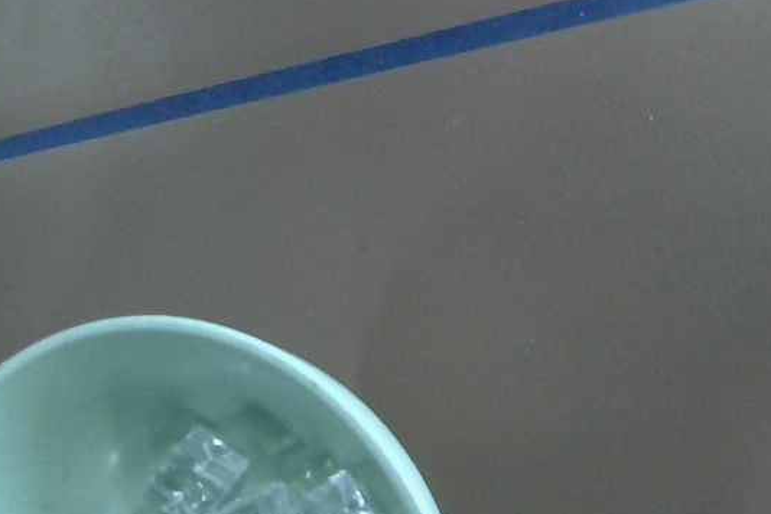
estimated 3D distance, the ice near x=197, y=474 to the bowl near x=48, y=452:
4 centimetres
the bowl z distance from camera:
19 centimetres
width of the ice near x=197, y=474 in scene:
3 centimetres
